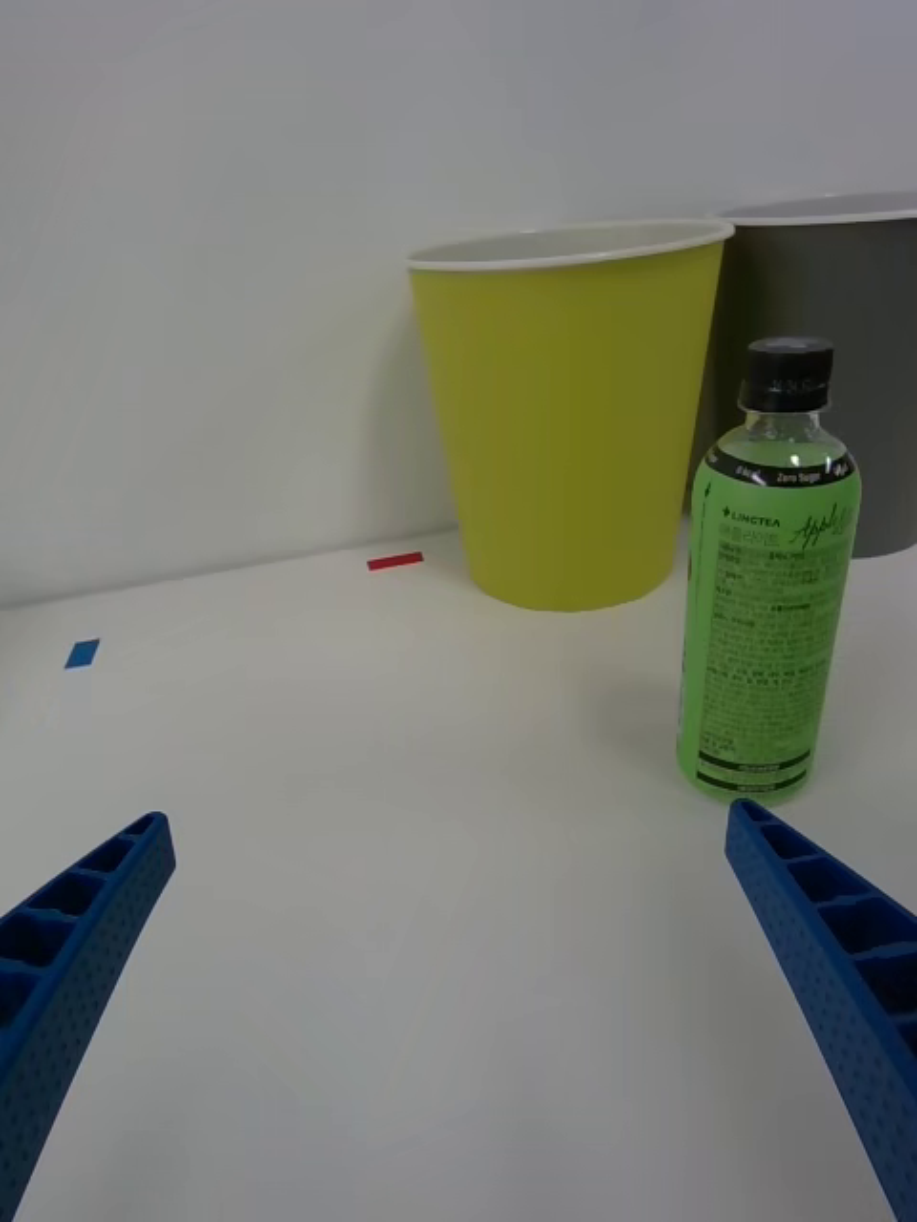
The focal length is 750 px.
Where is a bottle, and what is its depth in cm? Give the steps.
Pixel: (774, 520)
Edge pixels: (690, 564), (844, 573)
Size in the image = √((844 - 690)² + (573 - 564)²) = 154 px
Real size ≈ 5.9 cm
Distance = focal length · real size / size in the image = 750 · 5.9 / 154 = 28.7 cm
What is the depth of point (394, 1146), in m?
0.235
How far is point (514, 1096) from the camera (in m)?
0.245
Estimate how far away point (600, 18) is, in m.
0.506
